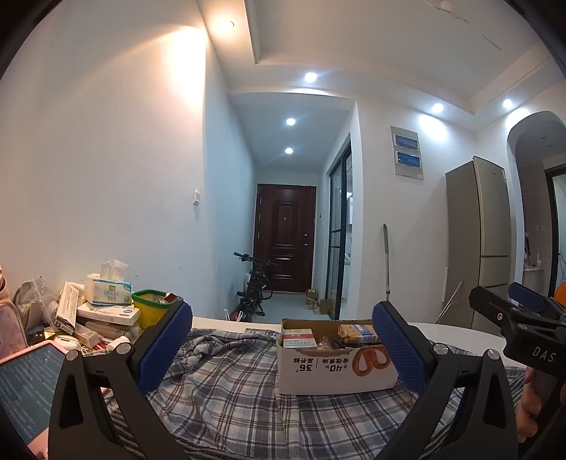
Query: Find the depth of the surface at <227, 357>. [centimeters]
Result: approx. 38.9cm
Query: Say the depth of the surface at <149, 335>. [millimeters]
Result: approx. 73mm
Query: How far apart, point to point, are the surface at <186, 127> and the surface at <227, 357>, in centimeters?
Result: approx. 126.9cm
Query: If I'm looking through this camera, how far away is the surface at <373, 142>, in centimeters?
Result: approx. 167.3cm
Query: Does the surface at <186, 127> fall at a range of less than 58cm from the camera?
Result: no
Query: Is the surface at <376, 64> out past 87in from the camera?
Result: no
